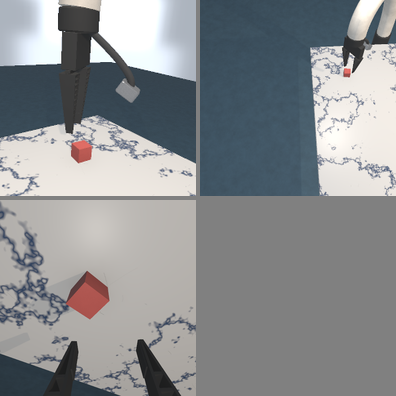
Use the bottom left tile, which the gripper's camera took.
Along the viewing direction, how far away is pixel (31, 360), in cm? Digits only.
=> 24.2
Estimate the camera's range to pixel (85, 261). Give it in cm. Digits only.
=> 15.7
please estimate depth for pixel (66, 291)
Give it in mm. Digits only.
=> 176
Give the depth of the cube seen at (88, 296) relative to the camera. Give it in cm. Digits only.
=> 14.2
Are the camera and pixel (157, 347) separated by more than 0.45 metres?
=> no
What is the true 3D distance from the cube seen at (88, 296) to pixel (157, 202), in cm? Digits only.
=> 10.9
